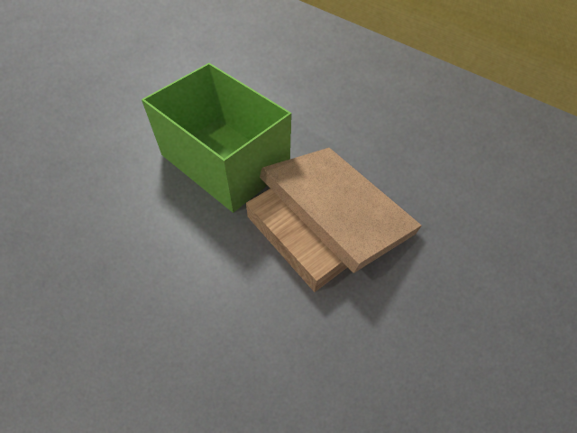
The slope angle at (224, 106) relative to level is 90°.
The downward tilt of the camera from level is 55°.
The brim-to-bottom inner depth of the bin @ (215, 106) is 3.6 inches.
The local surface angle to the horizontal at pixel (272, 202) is 0°.
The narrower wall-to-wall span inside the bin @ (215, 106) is 4.0 inches.
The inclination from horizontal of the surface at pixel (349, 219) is 17°.
